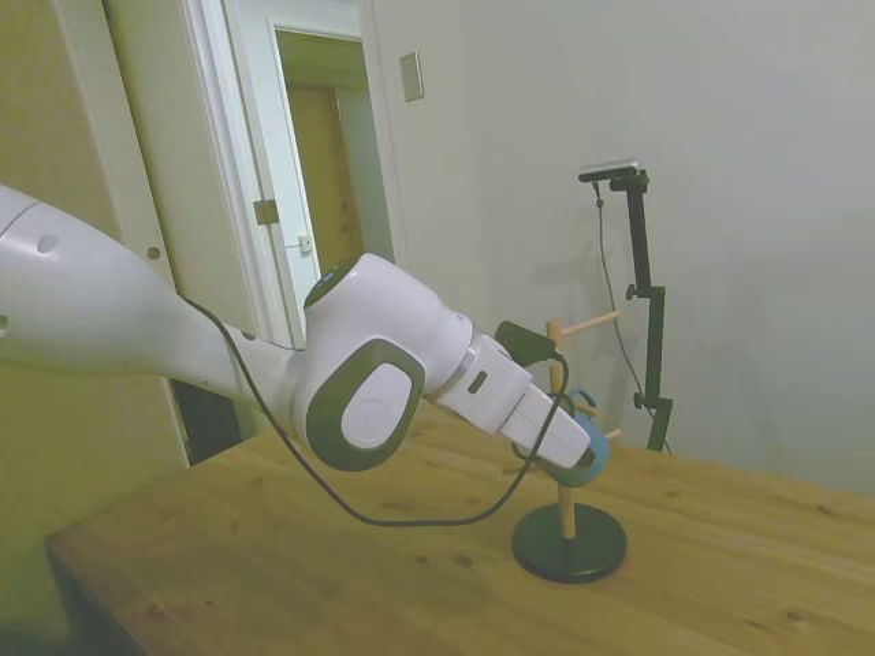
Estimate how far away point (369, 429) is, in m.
0.417
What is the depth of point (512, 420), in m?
0.451
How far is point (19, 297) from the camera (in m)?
0.318
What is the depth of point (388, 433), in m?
0.423
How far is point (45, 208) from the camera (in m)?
0.346
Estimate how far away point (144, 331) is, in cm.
38.8
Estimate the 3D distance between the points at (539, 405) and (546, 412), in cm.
0.8
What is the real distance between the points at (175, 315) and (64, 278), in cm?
10.9
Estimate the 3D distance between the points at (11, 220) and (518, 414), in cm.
37.4
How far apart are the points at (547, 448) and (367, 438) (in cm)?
15.2
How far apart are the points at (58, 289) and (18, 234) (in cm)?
3.8
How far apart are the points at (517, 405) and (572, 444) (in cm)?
5.8
